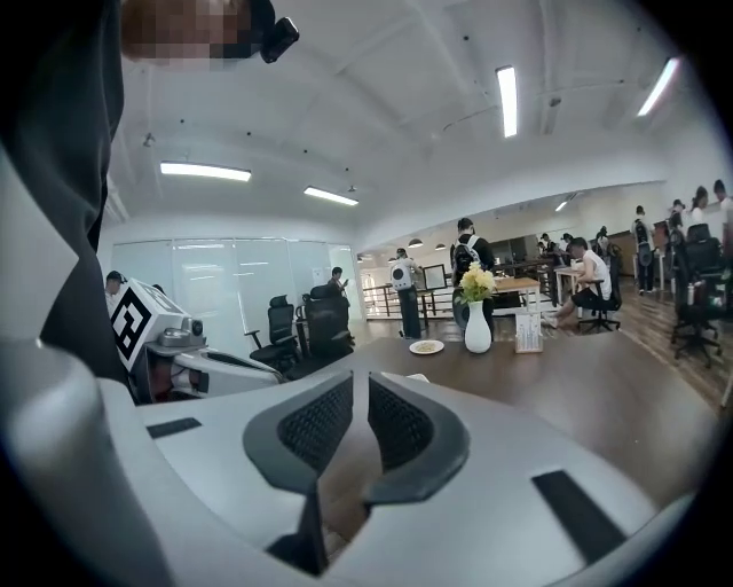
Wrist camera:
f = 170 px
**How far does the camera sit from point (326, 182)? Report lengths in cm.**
around 354.4 cm

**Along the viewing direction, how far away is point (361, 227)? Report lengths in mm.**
around 4830 mm

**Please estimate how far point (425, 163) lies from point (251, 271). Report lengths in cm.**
around 437.0 cm

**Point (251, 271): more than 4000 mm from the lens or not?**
no

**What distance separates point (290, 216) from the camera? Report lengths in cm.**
around 360.4 cm

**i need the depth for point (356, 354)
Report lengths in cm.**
around 81.4 cm

